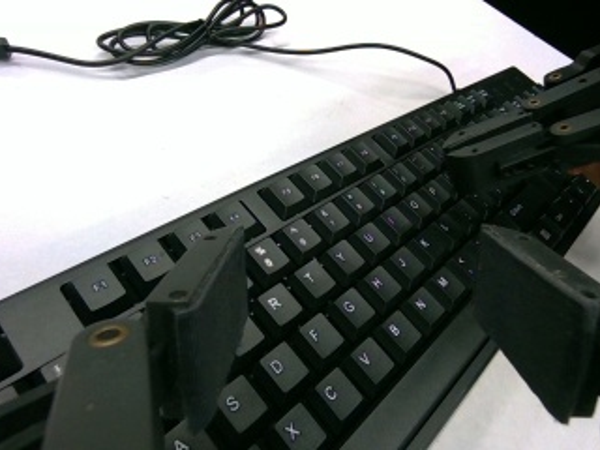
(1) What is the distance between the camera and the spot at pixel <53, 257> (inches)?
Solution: Depth: 6.4 inches.
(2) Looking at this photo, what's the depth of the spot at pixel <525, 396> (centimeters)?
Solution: The camera is 17.8 centimeters from the spot at pixel <525, 396>.
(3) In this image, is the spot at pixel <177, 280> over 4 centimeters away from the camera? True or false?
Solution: True.
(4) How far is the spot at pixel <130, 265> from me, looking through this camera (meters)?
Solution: I'd say 0.147 meters.
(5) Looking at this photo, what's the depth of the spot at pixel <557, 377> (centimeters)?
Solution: That's 7.0 centimeters.
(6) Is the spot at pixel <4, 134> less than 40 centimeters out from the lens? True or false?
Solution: True.
